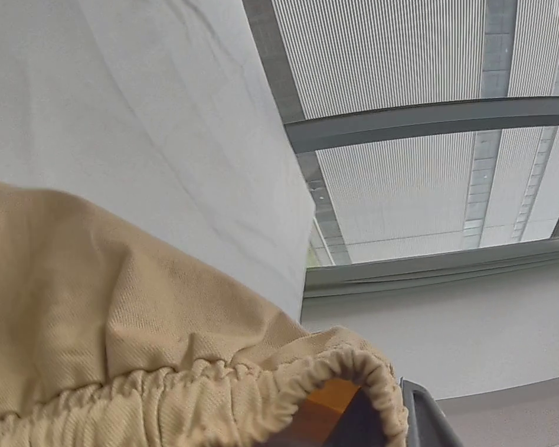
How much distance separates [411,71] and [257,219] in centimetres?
87.7

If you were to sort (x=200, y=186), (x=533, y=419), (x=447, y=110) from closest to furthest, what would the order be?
(x=200, y=186) → (x=447, y=110) → (x=533, y=419)

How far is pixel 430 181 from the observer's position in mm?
1409

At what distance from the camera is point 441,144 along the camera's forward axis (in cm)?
124.5

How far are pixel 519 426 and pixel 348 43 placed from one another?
8.456ft

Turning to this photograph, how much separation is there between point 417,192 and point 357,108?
1.792 feet

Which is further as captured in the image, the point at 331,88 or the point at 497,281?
the point at 497,281

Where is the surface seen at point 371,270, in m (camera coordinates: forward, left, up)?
(1.829, -0.559, -0.296)

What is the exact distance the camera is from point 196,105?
0.698 meters

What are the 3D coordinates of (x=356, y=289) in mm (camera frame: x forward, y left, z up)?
(1897, -479, -426)

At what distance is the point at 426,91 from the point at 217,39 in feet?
2.937

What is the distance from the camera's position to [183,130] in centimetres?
64.9

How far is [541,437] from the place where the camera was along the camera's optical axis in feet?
4.280

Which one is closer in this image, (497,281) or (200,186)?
(200,186)

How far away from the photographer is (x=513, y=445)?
138.0cm

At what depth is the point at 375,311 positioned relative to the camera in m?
1.830

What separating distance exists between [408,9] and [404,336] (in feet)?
5.597

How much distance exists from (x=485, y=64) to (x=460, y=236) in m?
1.077

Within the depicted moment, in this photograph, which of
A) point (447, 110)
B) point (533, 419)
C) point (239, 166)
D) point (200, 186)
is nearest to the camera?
point (200, 186)

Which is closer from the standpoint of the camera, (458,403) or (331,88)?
(331,88)

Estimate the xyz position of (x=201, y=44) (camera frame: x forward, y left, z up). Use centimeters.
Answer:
(71.5, 21.4, 42.9)

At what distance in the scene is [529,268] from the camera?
155.5 centimetres

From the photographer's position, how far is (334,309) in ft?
6.376
